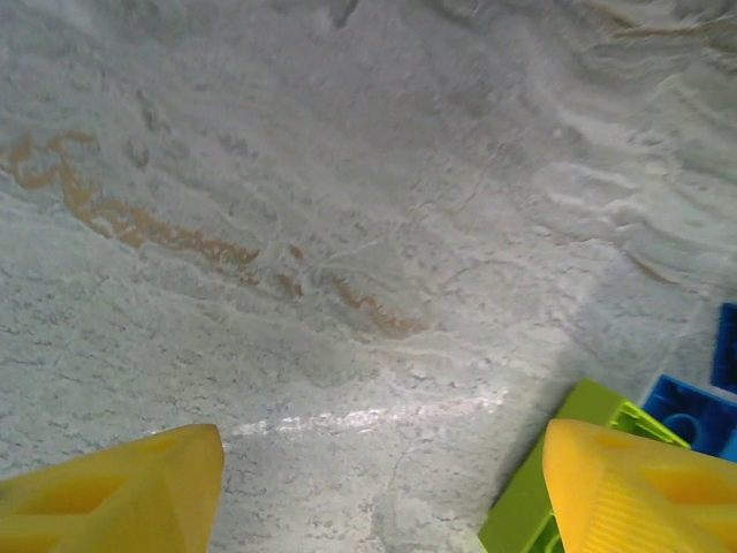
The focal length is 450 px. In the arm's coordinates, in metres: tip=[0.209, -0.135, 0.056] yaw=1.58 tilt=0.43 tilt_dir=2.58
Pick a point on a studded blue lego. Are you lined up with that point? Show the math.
Studded blue lego: at (703, 417)
Where the gripper would land: (345, 381)
Error right in the picture: about 0.113 m
Error up in the picture: about -0.015 m
Picture right, in the arm's axes = (cos(yaw), sin(yaw)) = (cos(1.58), sin(1.58)) = (-0.009, 1.000)
Picture up, in the arm's axes = (-sin(yaw), cos(yaw)) = (-1.000, -0.009)
Move = error right * picture right + error up * picture up = 0.113 * (-0.009, 1.000) + (-0.015) * (-1.000, -0.009) = (0.014, 0.113) m
New position = tip + move = (0.209, -0.135) + (0.014, 0.113) = (0.223, -0.022) m
Length of the move = sqrt(0.014^2 + 0.113^2) = 0.114 m
Lined up (within 0.02 m)? 0.114 >= 0.02, so no
